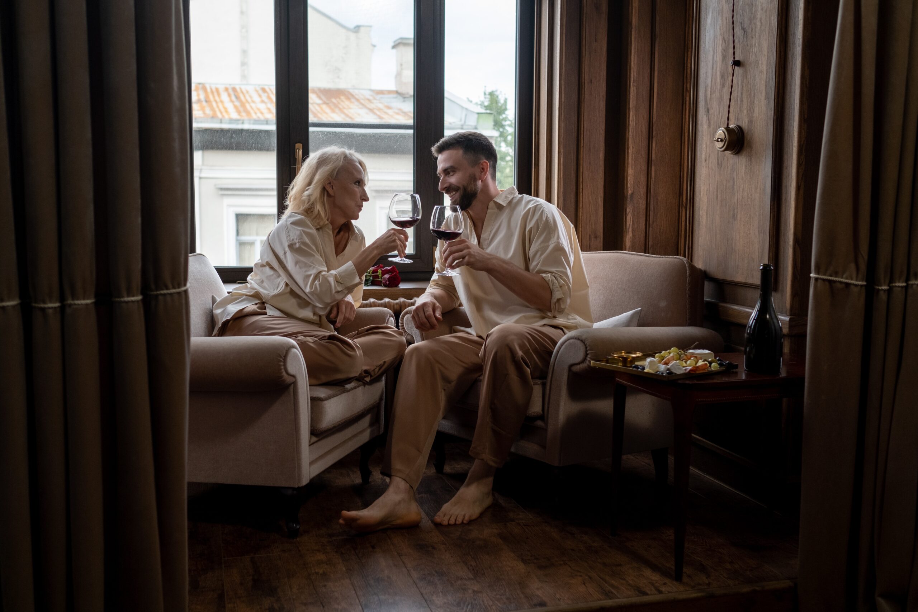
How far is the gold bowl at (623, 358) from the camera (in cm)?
213.3
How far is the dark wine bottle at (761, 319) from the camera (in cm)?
205.3
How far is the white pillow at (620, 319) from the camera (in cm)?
268.0
